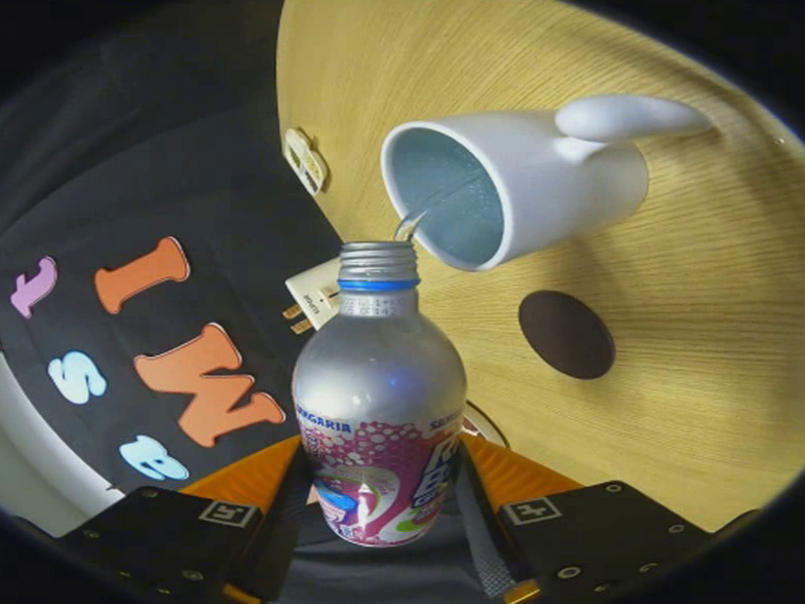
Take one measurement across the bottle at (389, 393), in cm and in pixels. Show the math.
Actual size ≈ 5.7 cm
Edges: (293, 393), (465, 393)
Apparent size = 465 - 293 = 172 px
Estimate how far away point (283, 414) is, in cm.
74.2
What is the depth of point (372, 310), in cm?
10.4
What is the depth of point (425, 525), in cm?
12.5
